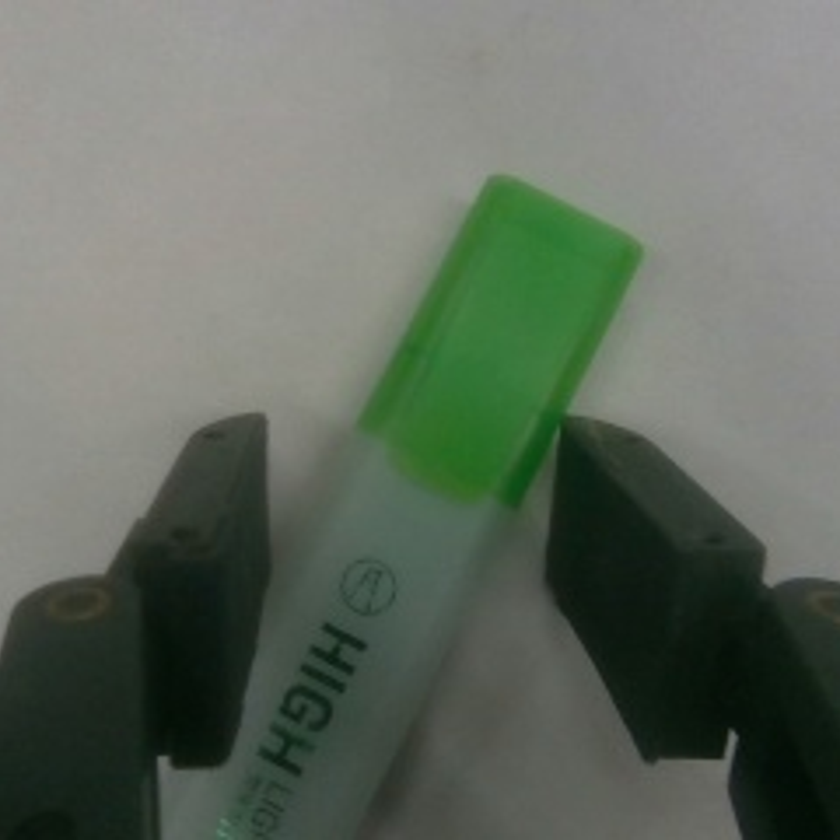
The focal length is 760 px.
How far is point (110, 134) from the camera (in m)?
0.120
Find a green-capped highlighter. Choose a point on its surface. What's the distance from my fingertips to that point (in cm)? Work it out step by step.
Where the fingertips would meet: pixel (402, 464), depth ~ 11.2 cm
Green-capped highlighter: pixel (470, 400), depth ~ 10.1 cm
Ahead = object depth - fingertip depth = 10.1 - 11.2 = -1.1 cm
Right of the fingertips ~ 0.8 cm
Down from the fingertips ~ -0.9 cm
Total distance = sqrt(ahead**2 + right**2 + down**2) = sqrt((-1.1)**2 + 0.8**2 + (-0.9)**2) = 1.6 cm
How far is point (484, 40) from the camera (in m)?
0.120
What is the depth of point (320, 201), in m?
0.118
